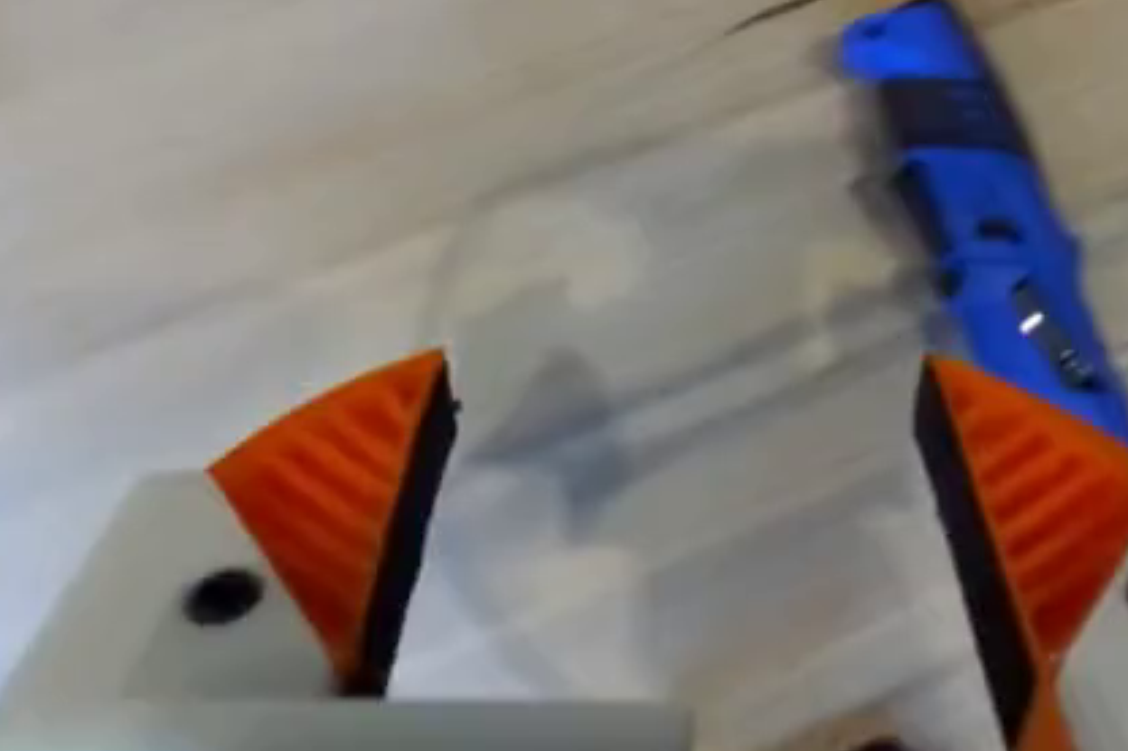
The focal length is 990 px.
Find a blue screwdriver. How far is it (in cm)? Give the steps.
Location: (985, 245)
Edge pixels: (925, 264), (1053, 206)
Size in pixels = sqrt((1053 - 925)**2 + (264 - 206)**2) = 141 px
Actual size ~ 4.9 cm
Depth = focal length * actual size / size in pixels = 990 * 4.9 / 141 = 34.4 cm
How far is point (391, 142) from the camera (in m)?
0.36
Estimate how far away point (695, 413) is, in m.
0.38
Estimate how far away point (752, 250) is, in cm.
38.2
